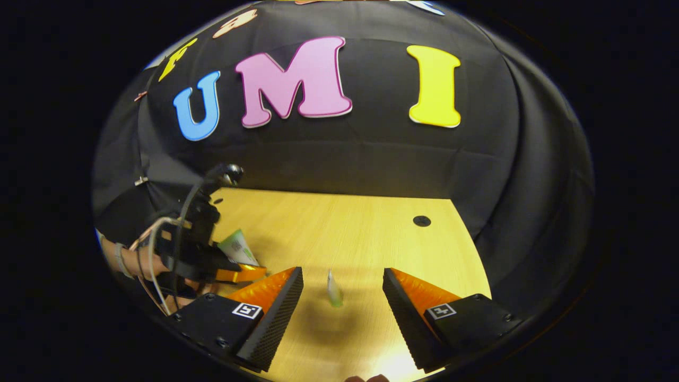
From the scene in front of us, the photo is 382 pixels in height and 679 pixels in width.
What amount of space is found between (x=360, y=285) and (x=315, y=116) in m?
0.486

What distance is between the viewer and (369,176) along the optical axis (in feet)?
1.740

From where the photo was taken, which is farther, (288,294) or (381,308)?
(381,308)

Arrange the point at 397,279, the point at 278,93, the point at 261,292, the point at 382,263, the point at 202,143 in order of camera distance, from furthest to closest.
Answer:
the point at 202,143 > the point at 278,93 > the point at 382,263 > the point at 397,279 > the point at 261,292

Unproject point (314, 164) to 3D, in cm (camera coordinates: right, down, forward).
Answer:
(-8.6, -11.5, 53.8)

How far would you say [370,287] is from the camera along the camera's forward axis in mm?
279

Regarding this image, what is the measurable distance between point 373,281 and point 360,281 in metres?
0.025

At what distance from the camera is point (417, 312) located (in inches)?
2.72

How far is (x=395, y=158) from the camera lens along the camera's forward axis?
0.473 metres

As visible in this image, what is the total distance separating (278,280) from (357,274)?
23.6 centimetres

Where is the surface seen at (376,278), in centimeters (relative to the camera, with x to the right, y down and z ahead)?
(7.1, 18.9, 29.7)

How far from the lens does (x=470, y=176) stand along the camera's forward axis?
447 millimetres

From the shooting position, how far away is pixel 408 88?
0.339 meters

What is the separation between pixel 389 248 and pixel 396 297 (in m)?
0.285

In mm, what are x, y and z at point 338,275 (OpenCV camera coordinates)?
(-5, 187, 316)

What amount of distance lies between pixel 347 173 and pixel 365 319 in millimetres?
456

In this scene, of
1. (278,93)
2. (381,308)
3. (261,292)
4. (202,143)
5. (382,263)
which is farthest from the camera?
(202,143)

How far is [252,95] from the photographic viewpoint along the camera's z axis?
39.6 cm

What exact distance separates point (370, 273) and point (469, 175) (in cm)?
47.1

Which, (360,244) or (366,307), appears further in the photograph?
(360,244)

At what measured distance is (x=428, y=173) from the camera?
1.570ft

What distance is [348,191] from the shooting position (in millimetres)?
589
